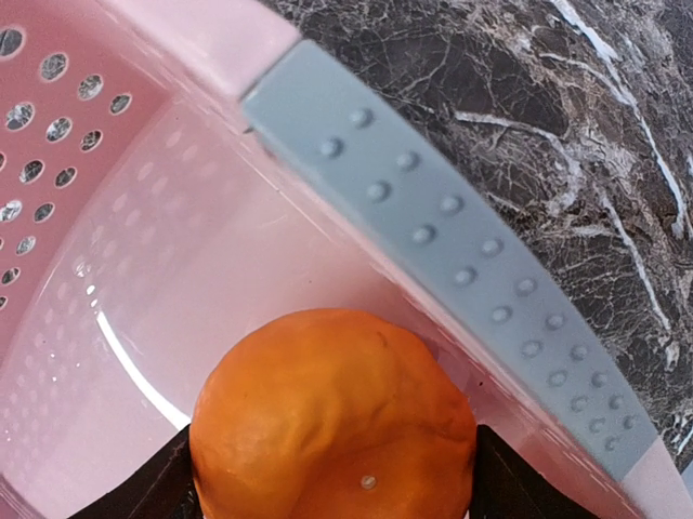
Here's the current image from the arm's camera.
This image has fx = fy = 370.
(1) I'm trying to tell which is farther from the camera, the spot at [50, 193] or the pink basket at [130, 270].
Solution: pink basket at [130, 270]
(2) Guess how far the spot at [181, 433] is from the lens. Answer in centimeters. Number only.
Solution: 8.4
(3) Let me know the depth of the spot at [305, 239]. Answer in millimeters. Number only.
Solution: 114
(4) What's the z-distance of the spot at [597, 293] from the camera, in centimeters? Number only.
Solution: 12.4
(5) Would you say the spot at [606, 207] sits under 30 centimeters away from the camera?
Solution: Yes.
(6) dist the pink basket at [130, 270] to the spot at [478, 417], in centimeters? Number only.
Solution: 13.7
